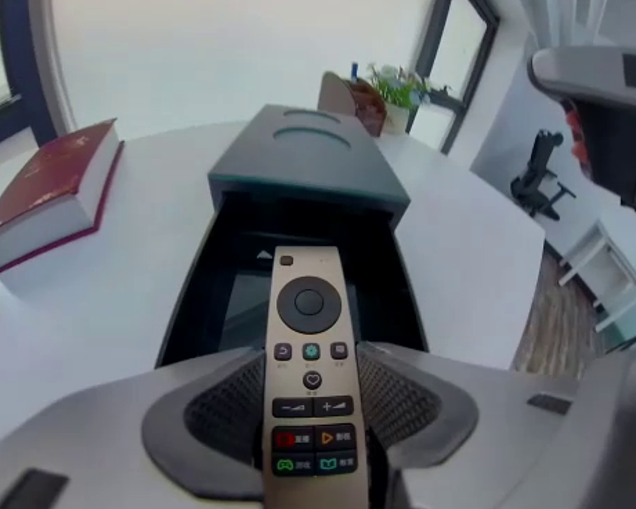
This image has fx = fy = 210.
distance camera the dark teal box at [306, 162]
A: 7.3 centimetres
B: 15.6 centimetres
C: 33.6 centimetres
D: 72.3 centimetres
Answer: B
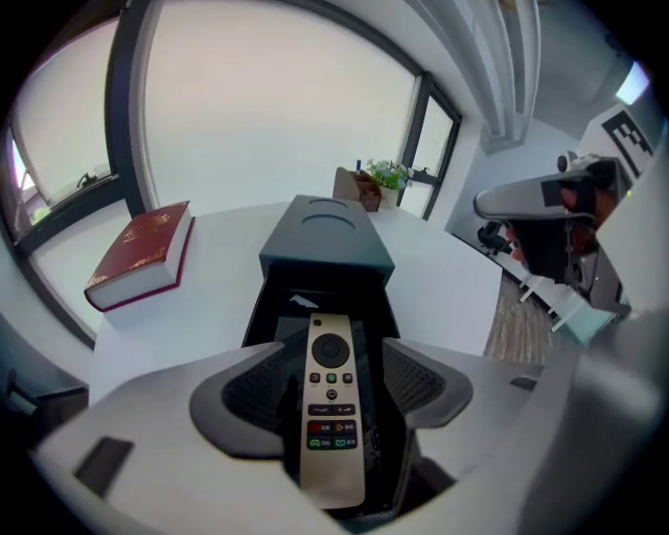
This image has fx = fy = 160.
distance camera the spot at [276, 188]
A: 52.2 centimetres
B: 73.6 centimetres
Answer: B
